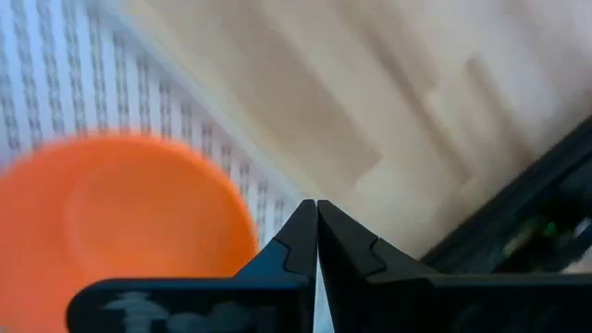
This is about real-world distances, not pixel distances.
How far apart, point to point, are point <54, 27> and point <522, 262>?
Looks like 32.3 centimeters.
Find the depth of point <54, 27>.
Estimated at 15.0 centimeters.
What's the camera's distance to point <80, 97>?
The camera is 16.0 centimeters from point <80, 97>.
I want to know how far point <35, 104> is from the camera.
About 15.7 centimeters.
